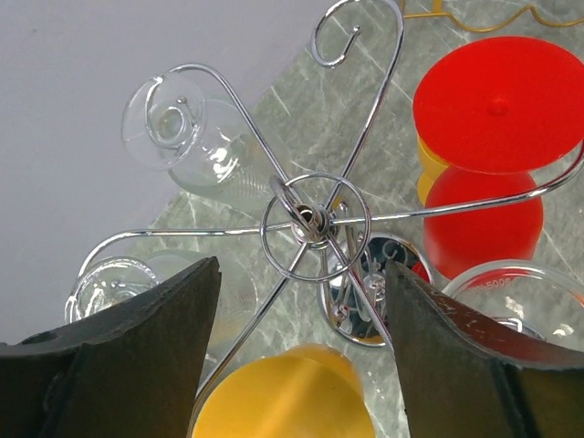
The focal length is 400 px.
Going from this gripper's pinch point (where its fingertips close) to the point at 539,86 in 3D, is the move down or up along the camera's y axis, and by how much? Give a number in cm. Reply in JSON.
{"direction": "up", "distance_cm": 7.7}

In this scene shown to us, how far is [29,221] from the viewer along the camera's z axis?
47.7 cm

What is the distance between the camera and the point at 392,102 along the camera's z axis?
1.820 feet

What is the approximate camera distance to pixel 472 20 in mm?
554

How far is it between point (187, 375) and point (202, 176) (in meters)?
0.157

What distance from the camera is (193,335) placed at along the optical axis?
0.119 m

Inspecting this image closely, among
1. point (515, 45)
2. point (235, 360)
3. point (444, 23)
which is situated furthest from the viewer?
point (444, 23)

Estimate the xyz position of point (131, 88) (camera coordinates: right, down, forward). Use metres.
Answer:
(-0.184, -0.151, 0.466)

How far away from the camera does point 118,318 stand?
0.091 m

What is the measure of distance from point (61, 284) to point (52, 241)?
3.33 inches

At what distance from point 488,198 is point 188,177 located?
18.4cm

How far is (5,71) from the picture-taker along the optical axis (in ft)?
1.211

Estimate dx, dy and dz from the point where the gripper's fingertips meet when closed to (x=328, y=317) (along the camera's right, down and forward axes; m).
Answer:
(0.042, 0.104, 0.342)

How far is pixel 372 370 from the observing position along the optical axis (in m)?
0.467

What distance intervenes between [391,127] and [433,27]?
0.171 metres

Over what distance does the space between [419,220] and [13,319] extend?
557mm

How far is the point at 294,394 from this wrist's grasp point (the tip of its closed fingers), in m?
0.056

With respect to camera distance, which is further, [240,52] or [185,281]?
[240,52]

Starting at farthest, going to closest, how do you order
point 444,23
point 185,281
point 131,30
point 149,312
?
point 444,23
point 131,30
point 185,281
point 149,312

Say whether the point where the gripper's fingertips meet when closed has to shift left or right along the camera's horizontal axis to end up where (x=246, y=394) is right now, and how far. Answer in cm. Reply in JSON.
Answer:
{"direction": "left", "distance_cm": 2.2}

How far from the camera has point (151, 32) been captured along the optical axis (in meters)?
0.441

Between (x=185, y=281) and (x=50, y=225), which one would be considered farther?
(x=50, y=225)

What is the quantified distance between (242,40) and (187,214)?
0.848 feet

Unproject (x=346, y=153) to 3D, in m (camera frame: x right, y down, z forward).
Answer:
(0.077, -0.092, 0.553)

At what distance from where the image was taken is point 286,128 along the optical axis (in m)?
0.592

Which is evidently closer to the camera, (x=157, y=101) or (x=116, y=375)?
(x=116, y=375)

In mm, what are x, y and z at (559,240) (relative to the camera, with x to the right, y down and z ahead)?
(318, 26, 445)
